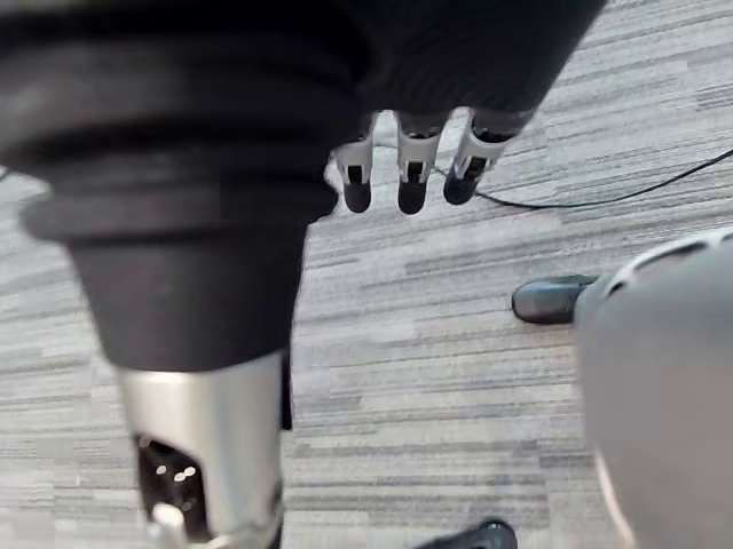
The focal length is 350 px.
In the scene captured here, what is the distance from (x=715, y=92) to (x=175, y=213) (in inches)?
31.64

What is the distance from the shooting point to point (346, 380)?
24.24 inches

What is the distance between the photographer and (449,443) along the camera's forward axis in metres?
0.556

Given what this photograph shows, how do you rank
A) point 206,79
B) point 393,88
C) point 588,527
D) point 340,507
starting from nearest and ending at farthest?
1. point 206,79
2. point 393,88
3. point 588,527
4. point 340,507

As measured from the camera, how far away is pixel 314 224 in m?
0.676

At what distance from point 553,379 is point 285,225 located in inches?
23.19

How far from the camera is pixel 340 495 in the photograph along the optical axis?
0.590 meters

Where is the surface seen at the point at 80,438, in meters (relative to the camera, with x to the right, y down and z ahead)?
(-0.588, 0.324, 0.745)

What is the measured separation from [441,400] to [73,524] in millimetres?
812

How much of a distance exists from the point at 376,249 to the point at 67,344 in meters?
0.730

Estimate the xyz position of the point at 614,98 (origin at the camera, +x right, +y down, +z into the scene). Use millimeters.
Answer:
(420, -306, 560)

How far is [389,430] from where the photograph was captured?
0.584m

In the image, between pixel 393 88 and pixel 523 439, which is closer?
pixel 393 88

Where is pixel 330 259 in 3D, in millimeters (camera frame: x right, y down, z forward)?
(-47, -54, 657)

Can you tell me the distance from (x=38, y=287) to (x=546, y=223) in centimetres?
110.6

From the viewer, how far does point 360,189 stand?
0.186 meters

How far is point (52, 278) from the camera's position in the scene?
32.37 inches

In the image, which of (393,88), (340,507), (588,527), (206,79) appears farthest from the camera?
(340,507)

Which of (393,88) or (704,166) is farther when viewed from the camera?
(704,166)

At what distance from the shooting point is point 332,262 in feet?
2.149

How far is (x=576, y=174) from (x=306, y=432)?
0.630m

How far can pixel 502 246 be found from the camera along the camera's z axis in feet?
1.890

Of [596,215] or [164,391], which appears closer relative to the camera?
[164,391]
